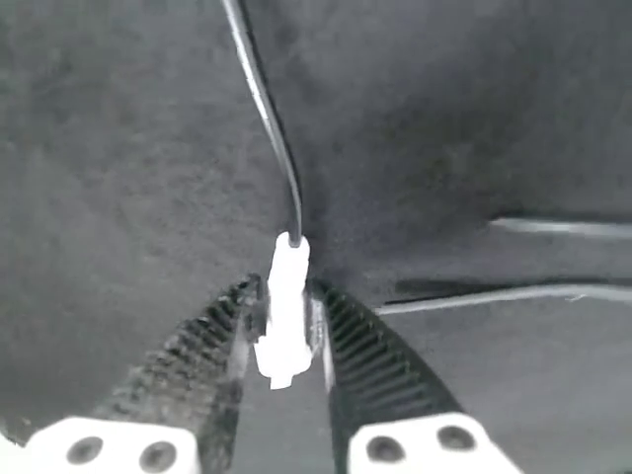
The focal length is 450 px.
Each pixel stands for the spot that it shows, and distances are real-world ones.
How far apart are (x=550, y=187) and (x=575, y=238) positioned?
23 mm

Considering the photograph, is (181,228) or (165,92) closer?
(165,92)

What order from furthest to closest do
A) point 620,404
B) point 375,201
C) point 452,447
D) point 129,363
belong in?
point 620,404 → point 129,363 → point 375,201 → point 452,447

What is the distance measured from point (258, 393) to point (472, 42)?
5.71 inches

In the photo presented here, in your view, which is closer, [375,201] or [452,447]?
[452,447]

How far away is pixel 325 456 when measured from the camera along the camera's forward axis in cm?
21.6

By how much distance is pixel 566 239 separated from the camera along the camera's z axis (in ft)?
0.422

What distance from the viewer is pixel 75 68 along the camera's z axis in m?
0.094

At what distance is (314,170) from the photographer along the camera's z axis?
11.1 cm

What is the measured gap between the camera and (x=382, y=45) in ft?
0.302

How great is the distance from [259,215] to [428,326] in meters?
0.073

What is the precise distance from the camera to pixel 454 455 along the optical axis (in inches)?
2.87

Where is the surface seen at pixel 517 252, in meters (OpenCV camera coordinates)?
(0.060, 0.007, 0.131)

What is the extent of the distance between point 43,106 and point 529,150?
0.112 m

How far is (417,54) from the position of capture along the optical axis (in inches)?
3.68

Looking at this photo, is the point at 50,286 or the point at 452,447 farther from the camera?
the point at 50,286

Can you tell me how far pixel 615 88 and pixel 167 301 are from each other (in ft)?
0.433

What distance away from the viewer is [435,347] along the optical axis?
0.161 metres

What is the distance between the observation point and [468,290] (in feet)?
0.466

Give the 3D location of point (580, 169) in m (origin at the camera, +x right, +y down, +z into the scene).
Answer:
(0.068, -0.015, 0.113)

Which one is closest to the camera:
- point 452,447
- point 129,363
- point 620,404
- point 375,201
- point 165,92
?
point 452,447

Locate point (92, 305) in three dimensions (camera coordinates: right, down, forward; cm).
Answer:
(-6.9, 2.4, 14.2)

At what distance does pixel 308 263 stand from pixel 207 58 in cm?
6.2
